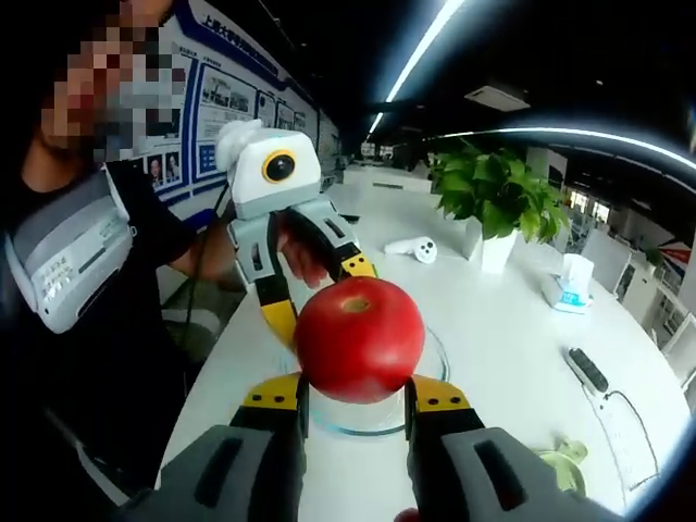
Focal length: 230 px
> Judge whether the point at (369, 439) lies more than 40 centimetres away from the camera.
no
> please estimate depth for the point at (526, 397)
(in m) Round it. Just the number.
0.22
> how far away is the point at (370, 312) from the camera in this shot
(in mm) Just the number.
98
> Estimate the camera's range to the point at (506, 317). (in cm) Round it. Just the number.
38
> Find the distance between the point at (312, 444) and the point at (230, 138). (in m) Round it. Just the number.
0.28
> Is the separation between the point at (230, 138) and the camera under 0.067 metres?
no
